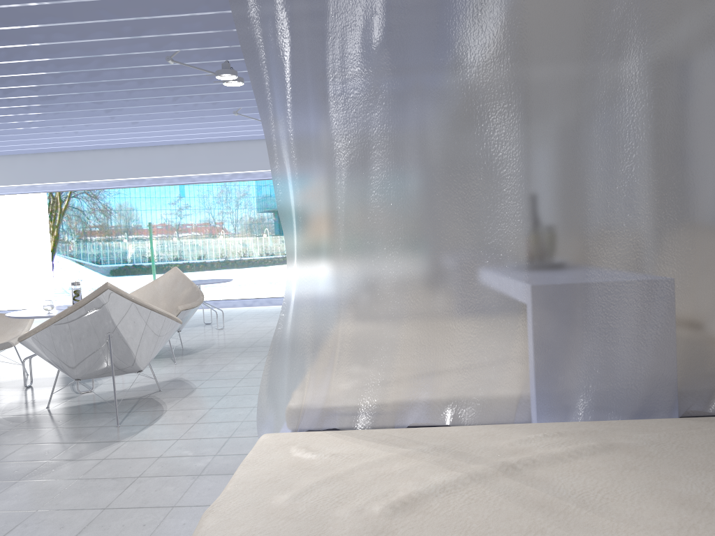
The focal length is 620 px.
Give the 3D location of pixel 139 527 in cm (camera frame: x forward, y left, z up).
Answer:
(205, 72, -86)

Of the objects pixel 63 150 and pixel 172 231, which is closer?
pixel 63 150

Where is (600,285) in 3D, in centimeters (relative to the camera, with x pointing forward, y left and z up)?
(180, -71, -5)

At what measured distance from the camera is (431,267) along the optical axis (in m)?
1.78

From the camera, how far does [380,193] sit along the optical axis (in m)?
1.78

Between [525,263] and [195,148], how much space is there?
26.5 feet

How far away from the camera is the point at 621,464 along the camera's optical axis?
1305 mm

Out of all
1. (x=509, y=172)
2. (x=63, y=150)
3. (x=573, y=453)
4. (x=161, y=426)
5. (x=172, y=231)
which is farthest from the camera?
(x=172, y=231)

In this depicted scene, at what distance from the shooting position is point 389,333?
1.78 metres

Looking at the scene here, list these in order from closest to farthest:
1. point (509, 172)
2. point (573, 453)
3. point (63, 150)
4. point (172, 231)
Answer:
point (573, 453)
point (509, 172)
point (63, 150)
point (172, 231)

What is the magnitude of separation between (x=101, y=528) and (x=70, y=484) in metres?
0.50

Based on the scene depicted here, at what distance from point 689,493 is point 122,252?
1100 centimetres

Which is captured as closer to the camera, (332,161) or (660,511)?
(660,511)

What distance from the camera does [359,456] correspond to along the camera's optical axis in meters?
1.44

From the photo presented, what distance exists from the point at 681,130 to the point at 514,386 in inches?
33.2

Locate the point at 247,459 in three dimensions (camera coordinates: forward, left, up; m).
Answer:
(1.48, 0.26, -0.46)

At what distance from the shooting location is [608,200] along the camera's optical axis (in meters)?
1.77

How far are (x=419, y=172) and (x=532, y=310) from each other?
0.50 metres

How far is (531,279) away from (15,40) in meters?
4.40

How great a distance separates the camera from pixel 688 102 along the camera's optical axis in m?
1.70

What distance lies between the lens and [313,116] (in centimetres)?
178

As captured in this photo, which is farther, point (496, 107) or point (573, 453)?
point (496, 107)

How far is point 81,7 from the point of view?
4.11 metres
